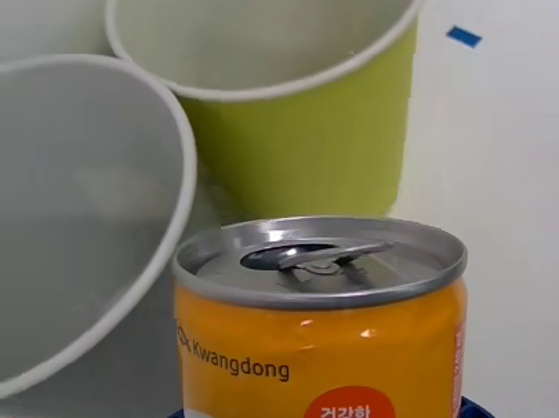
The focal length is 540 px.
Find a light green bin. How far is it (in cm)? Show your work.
Position in the image: (311, 122)
Edge pixels: (115, 53), (413, 53)
Span in pixels = 413 - 115 = 298 px
Actual span ~ 17.7 cm
Depth = focal length * actual span / span in pixels = 540 * 17.7 / 298 = 32.1 cm
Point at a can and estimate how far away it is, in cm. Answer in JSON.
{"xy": [322, 396], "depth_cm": 8.1}
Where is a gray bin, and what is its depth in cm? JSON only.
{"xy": [83, 244], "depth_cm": 43.9}
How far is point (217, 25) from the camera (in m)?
0.441
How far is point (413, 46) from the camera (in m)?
0.338
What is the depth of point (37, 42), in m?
0.352
